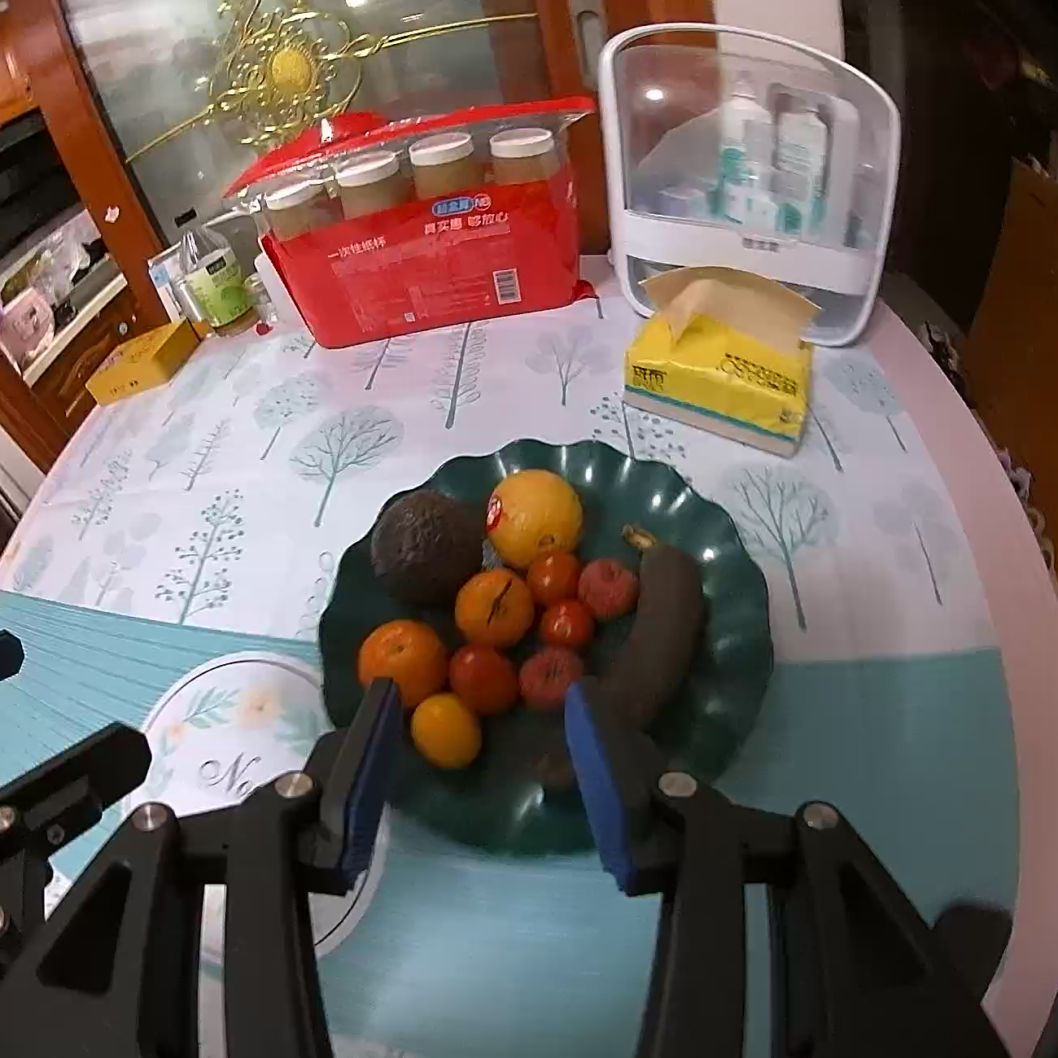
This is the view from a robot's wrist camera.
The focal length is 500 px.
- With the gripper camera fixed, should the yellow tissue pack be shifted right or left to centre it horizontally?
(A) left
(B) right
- A
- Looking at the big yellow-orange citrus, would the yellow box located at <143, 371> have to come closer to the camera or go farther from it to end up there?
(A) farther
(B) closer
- B
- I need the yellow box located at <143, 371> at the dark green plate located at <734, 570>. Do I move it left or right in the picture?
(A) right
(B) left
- A
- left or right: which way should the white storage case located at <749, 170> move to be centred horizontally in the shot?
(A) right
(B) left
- B
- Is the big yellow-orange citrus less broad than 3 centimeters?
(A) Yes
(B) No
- B
